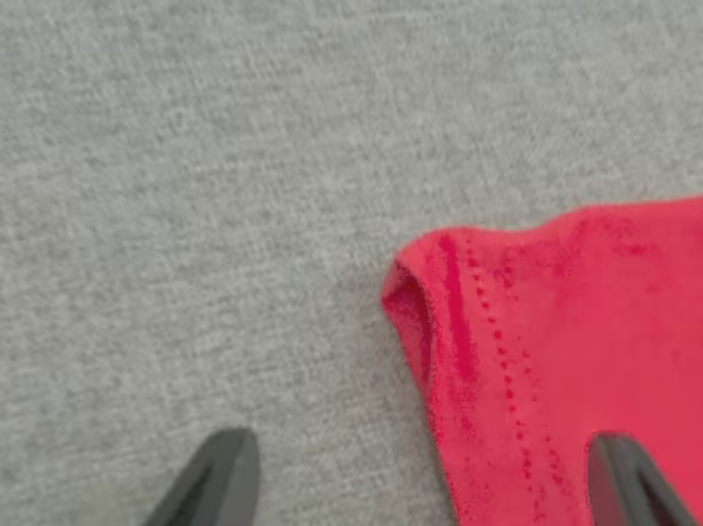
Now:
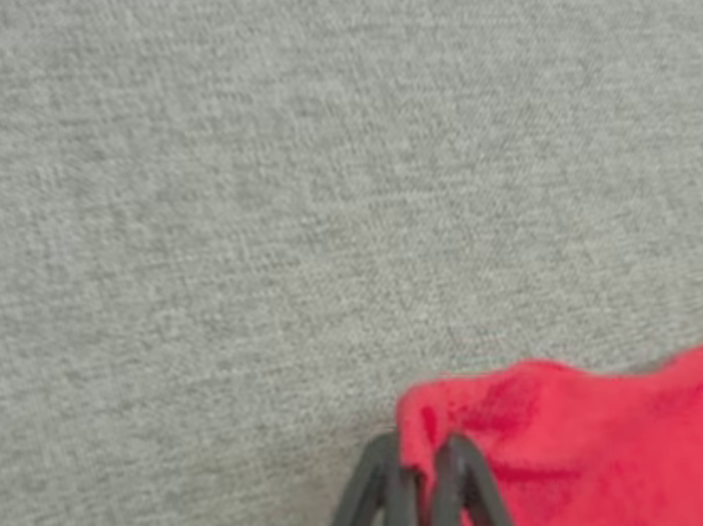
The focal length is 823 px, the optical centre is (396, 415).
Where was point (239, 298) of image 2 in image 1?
[245, 100]
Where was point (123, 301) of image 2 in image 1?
[138, 99]
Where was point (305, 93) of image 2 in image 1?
out of view
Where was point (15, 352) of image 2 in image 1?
[41, 140]
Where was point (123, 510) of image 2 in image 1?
[138, 277]
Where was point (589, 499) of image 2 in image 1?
[579, 293]
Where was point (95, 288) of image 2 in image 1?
[112, 87]
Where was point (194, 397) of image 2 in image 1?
[203, 184]
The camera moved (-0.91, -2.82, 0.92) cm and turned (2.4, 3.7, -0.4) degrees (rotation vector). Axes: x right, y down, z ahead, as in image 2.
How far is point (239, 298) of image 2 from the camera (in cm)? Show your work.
Same point in image 1: (245, 100)
Lens distortion: small
With the camera's turn undone = (245, 100) rotated by (-2.4, -3.7, 0.4) degrees = (194, 134)
Disparity in y = 134 - 298 = -164 px
Pixels from centre = 134 - 415 = -281 px
Depth = (focal length * move down - pixels from centre * move ahead) / disparity = (823 * (-2.82) - (-281) * 0.92) / (-164) = (-2320.86 - (-258.52)) / (-164) = -2062.34 / (-164) = 12.6 cm
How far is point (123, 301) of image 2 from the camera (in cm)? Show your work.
Same point in image 1: (138, 99)
Lens distortion: small
With the camera's turn undone = (138, 99) rotated by (-2.4, -3.7, 0.4) degrees = (85, 129)
Disparity in y = 129 - 301 = -172 px
Pixels from centre = 129 - 415 = -286 px
Depth = (focal length * move down - pixels from centre * move ahead) / disparity = (823 * (-2.82) - (-286) * 0.92) / (-172) = (-2320.86 - (-263.12)) / (-172) = -2057.74 / (-172) = 12.0 cm
